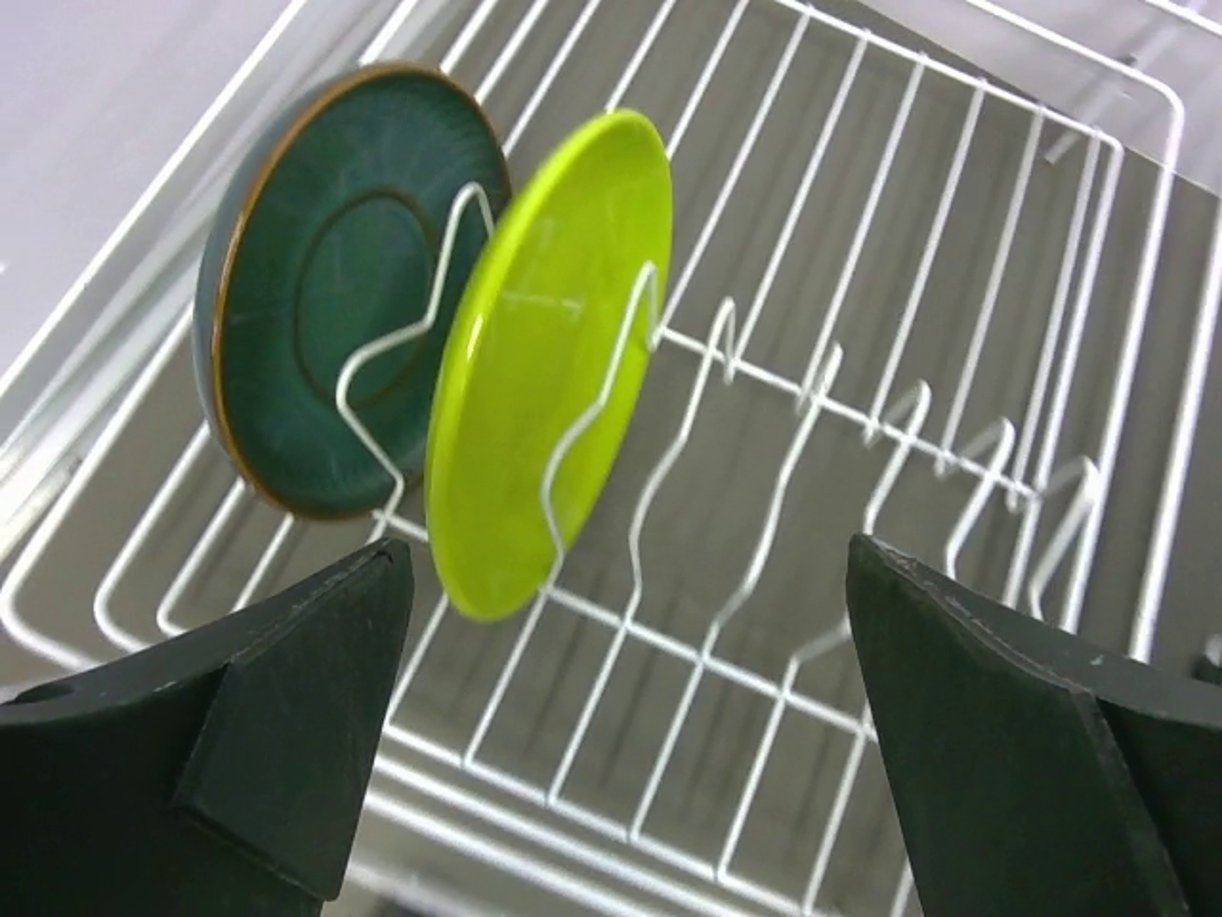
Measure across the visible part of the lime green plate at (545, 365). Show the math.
True size ≈ 13.6 cm
Opposite edges: (461, 613), (629, 109)
Size in pixels = √((629 − 461)² + (613 − 109)²) = 531 px
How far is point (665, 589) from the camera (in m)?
0.28
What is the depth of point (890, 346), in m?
0.33
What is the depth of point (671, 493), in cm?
29.5
